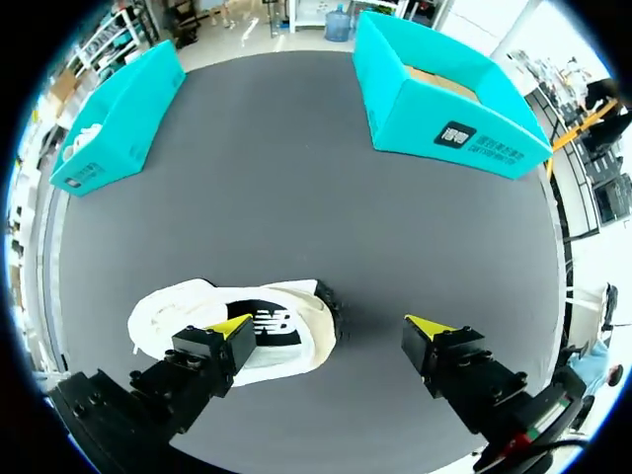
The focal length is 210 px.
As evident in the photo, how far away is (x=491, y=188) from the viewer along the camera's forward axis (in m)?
0.308

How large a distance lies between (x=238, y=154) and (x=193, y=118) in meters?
0.158

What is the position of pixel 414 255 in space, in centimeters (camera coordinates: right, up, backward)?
(11.6, -1.7, -26.9)

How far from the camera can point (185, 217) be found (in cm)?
24.8

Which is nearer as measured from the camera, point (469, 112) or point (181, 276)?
point (469, 112)

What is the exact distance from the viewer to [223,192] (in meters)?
0.259

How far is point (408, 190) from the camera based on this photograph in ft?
0.932

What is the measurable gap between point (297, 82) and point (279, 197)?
25.0 centimetres

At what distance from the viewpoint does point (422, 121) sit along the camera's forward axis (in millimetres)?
216

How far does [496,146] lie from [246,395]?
1.770 feet

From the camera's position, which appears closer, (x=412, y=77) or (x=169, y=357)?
(x=169, y=357)

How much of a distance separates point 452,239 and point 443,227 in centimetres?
2.4

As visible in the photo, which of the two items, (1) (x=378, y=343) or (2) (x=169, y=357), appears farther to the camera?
(1) (x=378, y=343)

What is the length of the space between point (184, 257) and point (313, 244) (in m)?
0.186

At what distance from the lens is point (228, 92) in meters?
0.292

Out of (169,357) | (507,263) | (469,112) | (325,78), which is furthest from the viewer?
(325,78)

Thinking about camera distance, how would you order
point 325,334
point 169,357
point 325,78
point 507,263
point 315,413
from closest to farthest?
point 169,357 → point 325,334 → point 315,413 → point 507,263 → point 325,78

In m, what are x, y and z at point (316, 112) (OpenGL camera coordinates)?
(-0.022, 0.217, -0.295)

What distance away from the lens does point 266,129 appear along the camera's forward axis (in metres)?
0.281

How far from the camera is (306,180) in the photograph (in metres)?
0.272

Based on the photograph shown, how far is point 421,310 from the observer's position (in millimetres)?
257

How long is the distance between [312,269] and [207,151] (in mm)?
250

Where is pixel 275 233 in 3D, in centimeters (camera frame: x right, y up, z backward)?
(-7.0, 1.2, -25.7)
